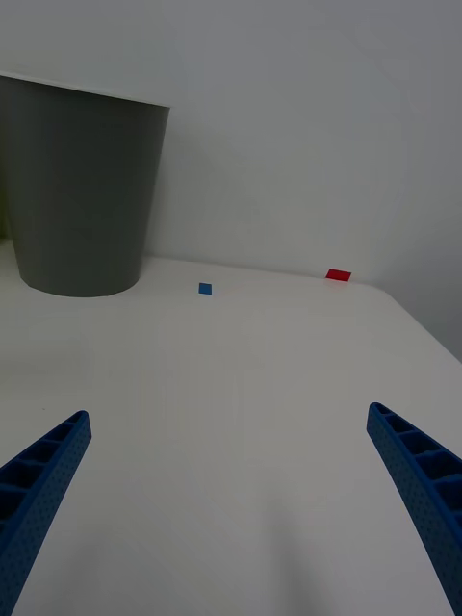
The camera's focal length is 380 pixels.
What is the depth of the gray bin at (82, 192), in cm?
42.7
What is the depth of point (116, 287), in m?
0.49
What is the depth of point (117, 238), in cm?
45.1
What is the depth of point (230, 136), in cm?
55.8
